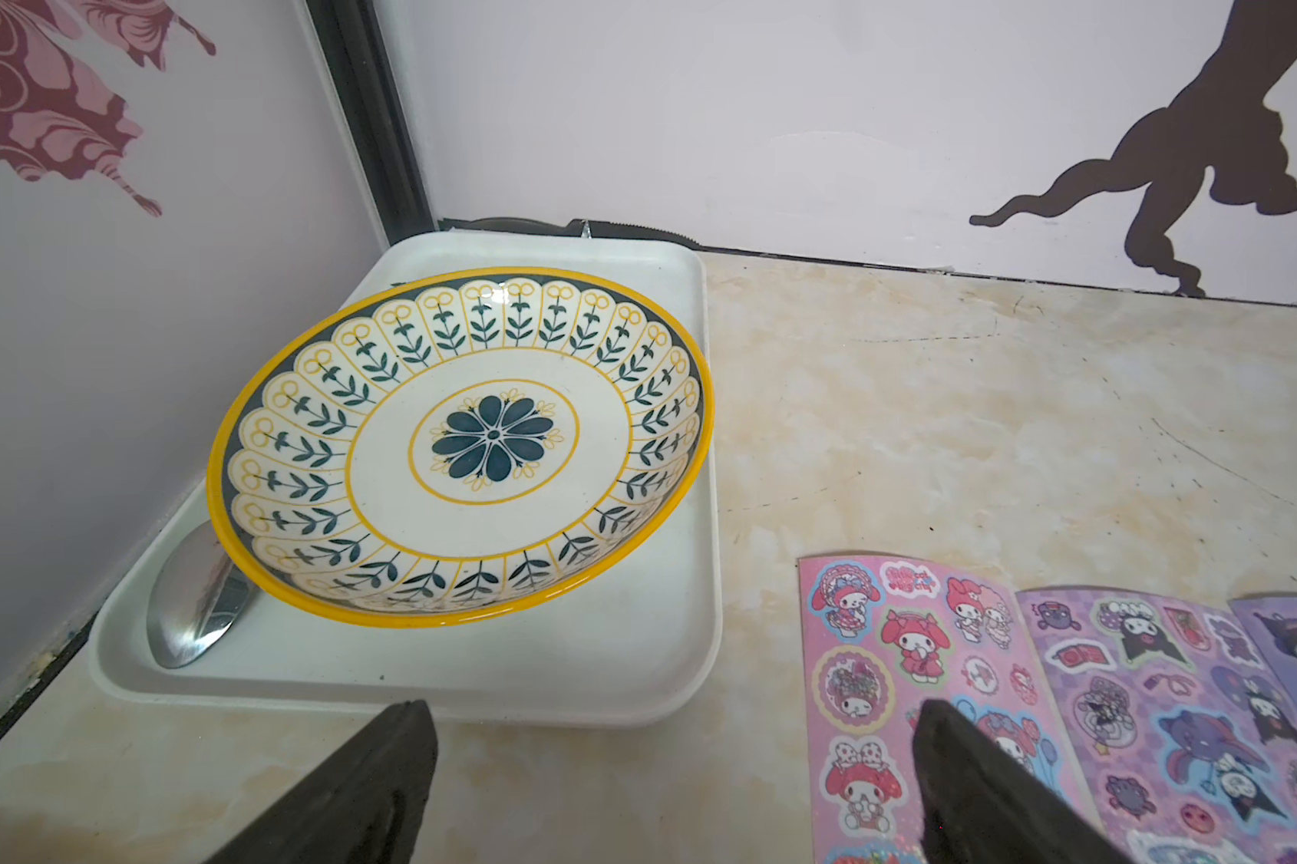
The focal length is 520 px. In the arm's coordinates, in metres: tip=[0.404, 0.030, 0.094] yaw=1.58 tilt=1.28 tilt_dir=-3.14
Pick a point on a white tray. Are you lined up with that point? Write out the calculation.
White tray: at (636, 638)
Going straight down, the gripper lands at: (652, 838)
Gap right in the image: about -0.007 m
Gap up in the image: about 0.053 m
Image right, in the arm's axes = (cos(yaw), sin(yaw)) = (cos(1.58), sin(1.58)) = (-0.009, 1.000)
Image up, in the arm's axes = (-sin(yaw), cos(yaw)) = (-1.000, -0.009)
Move = gap right * image right + gap up * image up = -0.007 * (-0.009, 1.000) + 0.053 * (-1.000, -0.009) = (-0.053, -0.007) m
New position = tip + move = (0.404, 0.030) + (-0.053, -0.007) = (0.351, 0.023) m
Distance to move = sqrt((-0.053)^2 + (-0.007)^2) = 0.053 m
Lined up (within 0.02 m)? 0.053 >= 0.02, so no
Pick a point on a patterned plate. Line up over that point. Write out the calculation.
Patterned plate: at (460, 446)
Going straight down, the gripper lands at: (652, 838)
Gap right in the image: about -0.089 m
Gap up in the image: about 0.135 m
Image right, in the arm's axes = (cos(yaw), sin(yaw)) = (cos(1.58), sin(1.58)) = (-0.009, 1.000)
Image up, in the arm's axes = (-sin(yaw), cos(yaw)) = (-1.000, -0.009)
Move = gap right * image right + gap up * image up = -0.089 * (-0.009, 1.000) + 0.135 * (-1.000, -0.009) = (-0.134, -0.090) m
New position = tip + move = (0.404, 0.030) + (-0.134, -0.090) = (0.270, -0.060) m
Distance to move = sqrt((-0.134)^2 + (-0.090)^2) = 0.161 m
Lined up already (within 0.02 m)? 0.161 >= 0.02, so no
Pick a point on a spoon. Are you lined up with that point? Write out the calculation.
Spoon: at (193, 597)
Going straight down, the gripper lands at: (652, 838)
Gap right in the image: about -0.163 m
Gap up in the image: about 0.063 m
Image right, in the arm's axes = (cos(yaw), sin(yaw)) = (cos(1.58), sin(1.58)) = (-0.009, 1.000)
Image up, in the arm's axes = (-sin(yaw), cos(yaw)) = (-1.000, -0.009)
Move = gap right * image right + gap up * image up = -0.163 * (-0.009, 1.000) + 0.063 * (-1.000, -0.009) = (-0.062, -0.164) m
New position = tip + move = (0.404, 0.030) + (-0.062, -0.164) = (0.342, -0.134) m
Distance to move = sqrt((-0.062)^2 + (-0.164)^2) = 0.175 m
Lined up (within 0.02 m)? 0.175 >= 0.02, so no
